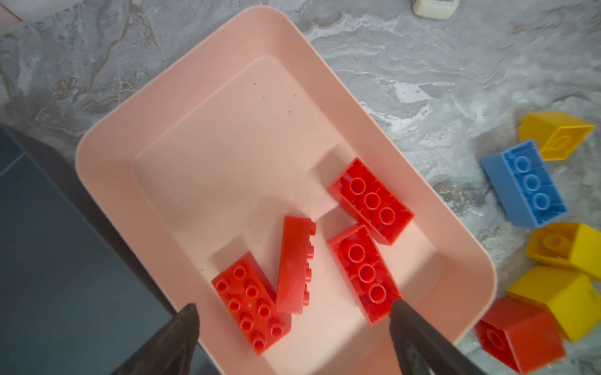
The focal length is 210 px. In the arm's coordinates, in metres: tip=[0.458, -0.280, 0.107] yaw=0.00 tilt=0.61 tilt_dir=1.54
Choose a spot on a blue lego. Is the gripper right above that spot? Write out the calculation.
Blue lego: pixel (529, 196)
Where the gripper would land: (290, 282)
Offset right in the image ≈ 0.204 m
Offset up in the image ≈ 0.060 m
Image right, in the arm's axes = (cos(yaw), sin(yaw)) = (cos(0.00), sin(0.00)) = (1.000, 0.000)
Image up, in the arm's axes = (-sin(yaw), cos(yaw)) = (0.000, 1.000)
Move = offset right × image right + offset up × image up = 0.204 × (1.000, 0.000) + 0.060 × (0.000, 1.000) = (0.204, 0.060) m
Goal = tip + move = (0.458, -0.280) + (0.204, 0.060) = (0.662, -0.220) m
Distance to move = √(0.204² + 0.060²) = 0.213 m
Lined up (within 0.02 m)? 0.213 ≥ 0.02, so no
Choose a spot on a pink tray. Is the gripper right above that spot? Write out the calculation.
Pink tray: pixel (224, 150)
Where the gripper would land: (290, 282)
Offset right in the image ≈ -0.059 m
Offset up in the image ≈ 0.100 m
Image right, in the arm's axes = (cos(yaw), sin(yaw)) = (cos(0.00), sin(0.00)) = (1.000, 0.000)
Image up, in the arm's axes = (-sin(yaw), cos(yaw)) = (0.000, 1.000)
Move = offset right × image right + offset up × image up = -0.059 × (1.000, 0.000) + 0.100 × (0.000, 1.000) = (-0.059, 0.100) m
Goal = tip + move = (0.458, -0.280) + (-0.059, 0.100) = (0.399, -0.180) m
Distance to move = √((-0.059)² + 0.100²) = 0.116 m
Lined up (within 0.02 m)? 0.116 ≥ 0.02, so no
